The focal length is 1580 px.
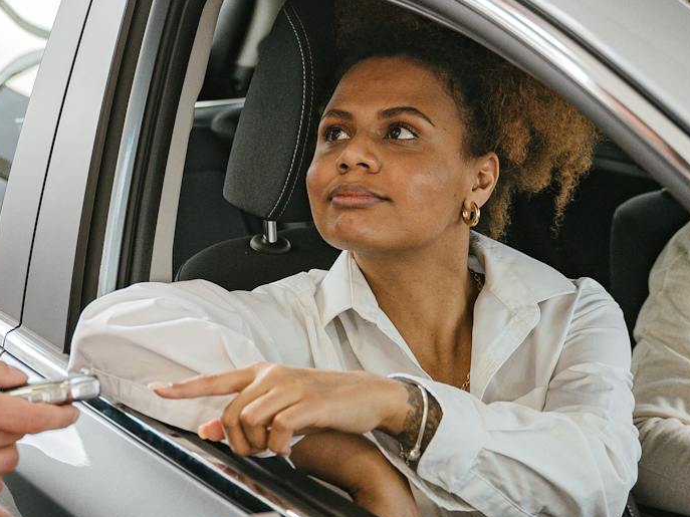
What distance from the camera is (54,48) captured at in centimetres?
153

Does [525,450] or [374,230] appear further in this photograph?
[374,230]

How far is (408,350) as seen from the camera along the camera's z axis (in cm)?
155

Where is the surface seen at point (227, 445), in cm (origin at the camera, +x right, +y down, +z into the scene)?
(-10, 15, 128)

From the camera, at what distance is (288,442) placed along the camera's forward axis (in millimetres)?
1242

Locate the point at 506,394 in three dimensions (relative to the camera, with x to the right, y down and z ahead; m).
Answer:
(0.15, 0.13, 1.56)

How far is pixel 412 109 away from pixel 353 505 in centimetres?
52

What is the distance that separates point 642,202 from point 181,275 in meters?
0.59

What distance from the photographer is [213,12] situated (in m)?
1.47

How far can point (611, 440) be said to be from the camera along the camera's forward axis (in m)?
1.43

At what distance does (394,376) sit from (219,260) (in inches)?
16.4

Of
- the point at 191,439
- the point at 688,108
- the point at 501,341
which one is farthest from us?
the point at 501,341

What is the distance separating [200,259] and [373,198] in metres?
0.21

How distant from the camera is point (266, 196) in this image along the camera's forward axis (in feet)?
5.37

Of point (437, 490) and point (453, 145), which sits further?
point (453, 145)

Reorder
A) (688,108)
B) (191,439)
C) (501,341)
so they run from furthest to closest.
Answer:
(501,341) → (191,439) → (688,108)

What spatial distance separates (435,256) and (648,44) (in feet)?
2.07

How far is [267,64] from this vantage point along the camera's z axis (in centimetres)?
163

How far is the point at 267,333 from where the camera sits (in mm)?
1522

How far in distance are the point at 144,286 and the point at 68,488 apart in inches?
7.8

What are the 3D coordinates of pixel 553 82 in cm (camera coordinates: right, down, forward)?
(14, -12, 105)

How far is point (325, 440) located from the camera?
4.25 ft

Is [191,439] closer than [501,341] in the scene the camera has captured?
Yes
